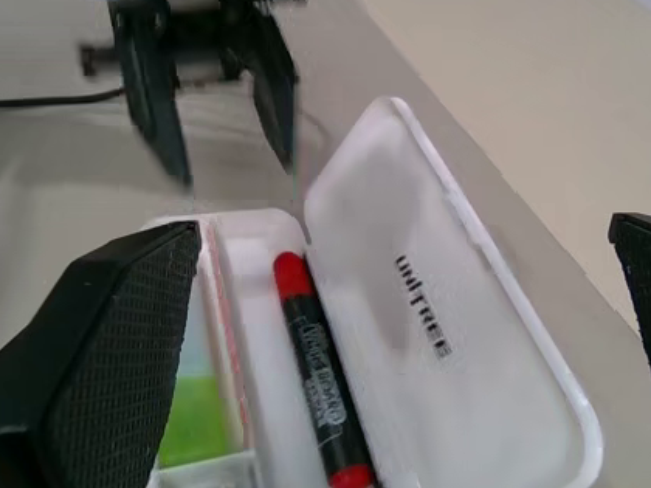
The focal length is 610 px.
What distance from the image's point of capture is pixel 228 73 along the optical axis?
260 millimetres

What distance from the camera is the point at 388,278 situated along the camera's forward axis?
266 millimetres

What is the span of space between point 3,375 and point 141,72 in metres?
0.18

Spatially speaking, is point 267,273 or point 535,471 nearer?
point 535,471

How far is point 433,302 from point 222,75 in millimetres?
130

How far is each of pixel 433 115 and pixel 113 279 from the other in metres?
0.41

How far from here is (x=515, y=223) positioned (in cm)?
38.5

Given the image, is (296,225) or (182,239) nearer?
(182,239)

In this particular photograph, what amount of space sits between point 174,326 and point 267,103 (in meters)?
0.16

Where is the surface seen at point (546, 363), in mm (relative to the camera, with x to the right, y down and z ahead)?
(69, 37, 190)

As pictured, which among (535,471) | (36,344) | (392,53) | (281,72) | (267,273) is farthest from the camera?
(392,53)

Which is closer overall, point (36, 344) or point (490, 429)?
point (36, 344)

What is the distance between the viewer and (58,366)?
0.208 ft

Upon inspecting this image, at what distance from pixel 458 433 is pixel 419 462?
2.6 centimetres

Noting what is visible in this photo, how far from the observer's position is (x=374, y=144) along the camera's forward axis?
0.947 ft

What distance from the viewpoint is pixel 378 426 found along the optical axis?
263 millimetres

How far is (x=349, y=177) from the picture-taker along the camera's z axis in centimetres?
30.2

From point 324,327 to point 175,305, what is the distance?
7.78 inches

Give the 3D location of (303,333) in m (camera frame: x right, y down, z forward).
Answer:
(-0.010, 0.040, 0.283)

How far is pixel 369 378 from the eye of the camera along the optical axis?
272 mm

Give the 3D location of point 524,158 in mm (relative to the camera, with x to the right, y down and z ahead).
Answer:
(145, -62, 435)

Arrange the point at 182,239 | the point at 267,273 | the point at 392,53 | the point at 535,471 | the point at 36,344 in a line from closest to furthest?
the point at 36,344 → the point at 182,239 → the point at 535,471 → the point at 267,273 → the point at 392,53

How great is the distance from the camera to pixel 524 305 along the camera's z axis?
0.20m
